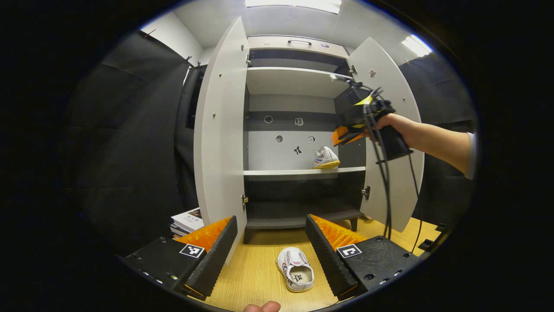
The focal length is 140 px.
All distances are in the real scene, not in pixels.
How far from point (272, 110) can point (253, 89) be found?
158 millimetres

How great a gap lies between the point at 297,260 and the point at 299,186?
421mm

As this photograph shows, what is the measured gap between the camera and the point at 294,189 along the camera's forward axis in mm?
661

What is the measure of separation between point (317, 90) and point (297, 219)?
0.658 metres

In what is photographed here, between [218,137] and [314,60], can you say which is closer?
[218,137]

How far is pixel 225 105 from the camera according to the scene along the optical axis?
0.843 feet

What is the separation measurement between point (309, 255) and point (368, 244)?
0.407 meters

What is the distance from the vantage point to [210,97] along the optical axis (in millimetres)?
183

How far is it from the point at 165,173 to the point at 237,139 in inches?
25.50

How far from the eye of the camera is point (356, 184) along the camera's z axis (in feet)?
1.586

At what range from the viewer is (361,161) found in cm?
46.5

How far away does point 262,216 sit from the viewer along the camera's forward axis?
1.498ft

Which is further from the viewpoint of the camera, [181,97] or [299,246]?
[181,97]

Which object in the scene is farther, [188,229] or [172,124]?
[172,124]

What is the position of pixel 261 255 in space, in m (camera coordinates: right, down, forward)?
(-0.049, 0.367, 0.353)

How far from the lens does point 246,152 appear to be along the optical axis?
0.590 metres

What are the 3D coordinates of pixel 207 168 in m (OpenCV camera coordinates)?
(-0.101, 0.017, 0.186)

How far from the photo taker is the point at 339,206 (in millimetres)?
496

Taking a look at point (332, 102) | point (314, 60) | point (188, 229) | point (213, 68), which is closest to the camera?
point (213, 68)

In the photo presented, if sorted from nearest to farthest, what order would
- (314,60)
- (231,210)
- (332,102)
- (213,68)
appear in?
(213,68) < (231,210) < (314,60) < (332,102)

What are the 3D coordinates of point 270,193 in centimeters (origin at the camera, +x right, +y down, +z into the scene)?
(-3.0, 19.6, 66.1)

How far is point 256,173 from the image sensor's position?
41.3cm

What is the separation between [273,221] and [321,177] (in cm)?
36.0
